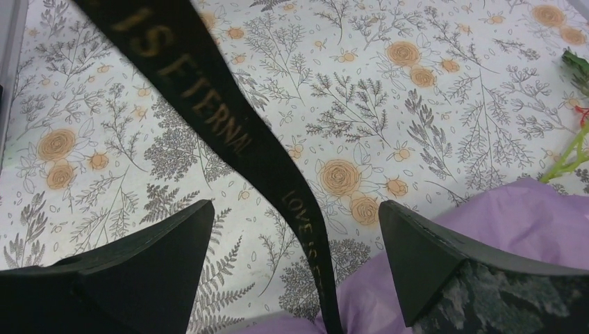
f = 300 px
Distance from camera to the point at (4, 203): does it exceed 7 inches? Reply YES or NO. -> YES
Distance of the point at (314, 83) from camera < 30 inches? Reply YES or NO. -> YES
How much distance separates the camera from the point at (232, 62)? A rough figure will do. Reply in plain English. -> From the lens, the point at (232, 62) is about 14 inches away.
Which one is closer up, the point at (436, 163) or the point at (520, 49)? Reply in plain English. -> In the depth comparison of the point at (436, 163) and the point at (520, 49), the closer one is the point at (436, 163).
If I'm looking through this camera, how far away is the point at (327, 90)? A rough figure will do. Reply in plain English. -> As far as I can tell, the point at (327, 90) is 13 inches from the camera.
